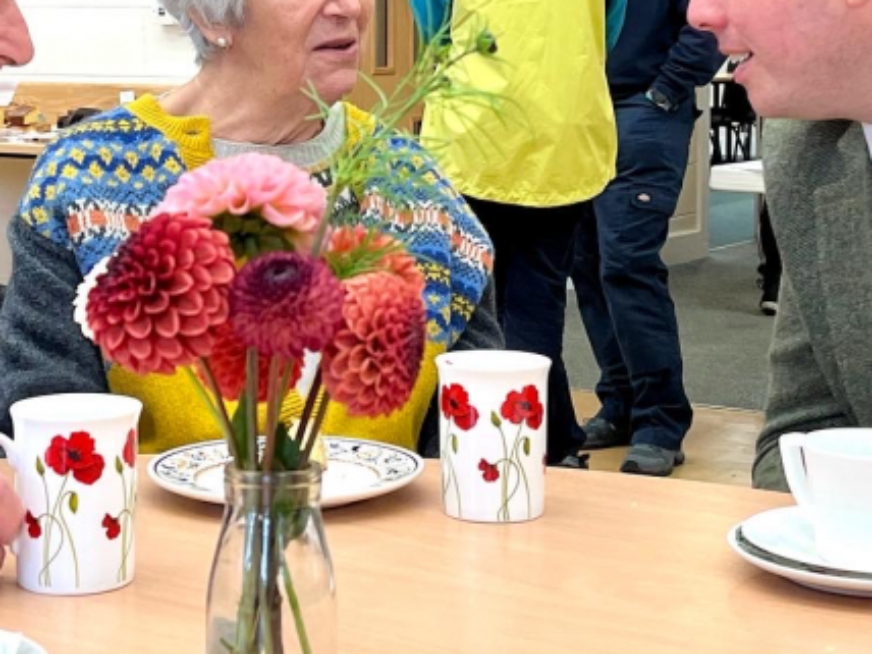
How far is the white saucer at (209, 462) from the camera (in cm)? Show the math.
Edge pixels: (146, 470), (423, 470)
True size ~ 24.0 cm
Size in pixels = 423 - 146 = 277 px
Focal length ~ 1700 px
Distance from the camera = focal length * true size / size in pixels = 1700 * 24.0 / 277 = 147.3 cm
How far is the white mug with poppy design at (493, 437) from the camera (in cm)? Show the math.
Edge pixels: (493, 350), (493, 523)
True size ~ 13.9 cm
Size in pixels = 523 - 350 = 173 px
Distance from the camera = focal length * true size / size in pixels = 1700 * 13.9 / 173 = 136.6 cm
